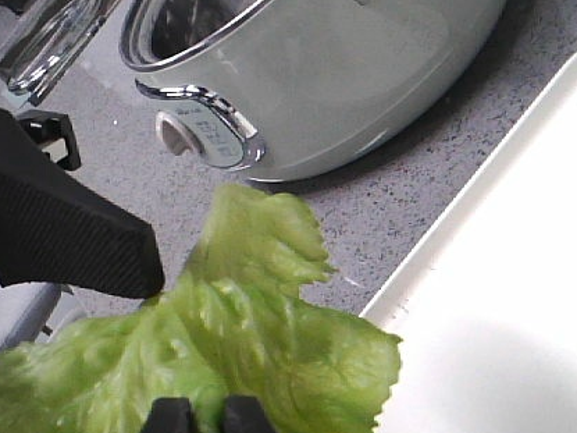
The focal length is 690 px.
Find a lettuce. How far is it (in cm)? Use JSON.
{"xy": [59, 410], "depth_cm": 14.8}
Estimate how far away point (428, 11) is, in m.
0.35
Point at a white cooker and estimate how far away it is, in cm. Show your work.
Position in the image: (278, 68)
Edges: (136, 72), (459, 72)
Span in pixels = 459 - 136 = 323 px
Actual span ~ 18.2 cm
Distance from the camera = focal length * actual span / span in pixels = 690 * 18.2 / 323 = 38.9 cm
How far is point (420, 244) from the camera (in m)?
0.36
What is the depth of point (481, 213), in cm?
36.0
